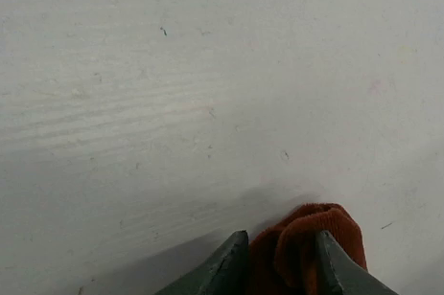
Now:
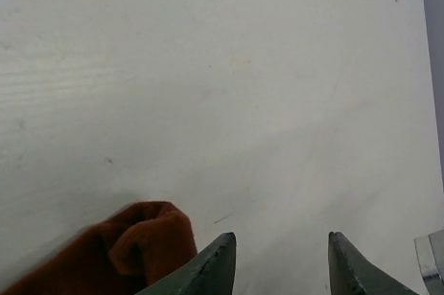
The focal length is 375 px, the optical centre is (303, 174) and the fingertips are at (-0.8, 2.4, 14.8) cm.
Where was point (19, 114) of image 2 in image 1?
[210, 102]
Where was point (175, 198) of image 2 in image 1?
[343, 200]
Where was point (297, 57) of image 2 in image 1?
out of view
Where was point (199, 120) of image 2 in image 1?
[368, 113]
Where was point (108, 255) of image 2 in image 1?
[274, 259]
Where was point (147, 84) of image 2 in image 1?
[321, 73]
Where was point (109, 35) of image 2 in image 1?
[289, 21]
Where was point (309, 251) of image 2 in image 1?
out of view
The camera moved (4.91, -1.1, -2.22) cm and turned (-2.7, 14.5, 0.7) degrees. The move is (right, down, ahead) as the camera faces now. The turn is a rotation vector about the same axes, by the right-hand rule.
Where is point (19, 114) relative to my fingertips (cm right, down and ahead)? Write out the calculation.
Match in image 1: (210, 102)
Lens distortion: small
With the camera's turn undone = (210, 102) rotated by (2.7, -14.5, -0.7) degrees = (97, 77)
Shift in x = 97 - 19 = 78 px
Pixels from centre = 97 - 303 = -206 px
Depth = (focal length * move right - pixels from centre * move ahead) / shift = (375 * 4.91 - (-206) * (-2.22)) / 78 = (1841.25 - 457.32) / 78 = 1383.93 / 78 = 17.7 cm
Right of the camera ≈ -13.6 cm
Down from the camera ≈ -2.9 cm
Offset = (right, down, depth) - fingertips = (-13.6, -2.9, 17.7) - (-0.8, 2.4, 14.8) = (-12.8, -5.3, 2.9) cm
Is that point where the fingertips would close? no
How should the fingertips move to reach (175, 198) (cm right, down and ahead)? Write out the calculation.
Match in image 1: (343, 200)
Lens distortion: small
With the camera's turn undone = (343, 200) rotated by (2.7, -14.5, -0.7) degrees = (248, 182)
Shift in x = 248 - 175 = 73 px
Pixels from centre = 248 - 303 = -55 px
Depth = (focal length * move right - pixels from centre * move ahead) / shift = (375 * 4.91 - (-55) * (-2.22)) / 73 = (1841.25 - 122.1) / 73 = 1719.15 / 73 = 23.6 cm
Right of the camera = (x - centre x) * depth / focal length = (175 - 303) * 23.6 / 375 = -8.1 cm
Down from the camera = (y - centre y) * depth / focal length = (198 - 174) * 23.6 / 375 = 1.5 cm
Offset = (right, down, depth) - fingertips = (-8.1, 1.5, 23.6) - (-0.8, 2.4, 14.8) = (-7.3, -0.9, 8.8) cm
Is that point where the fingertips would close? no
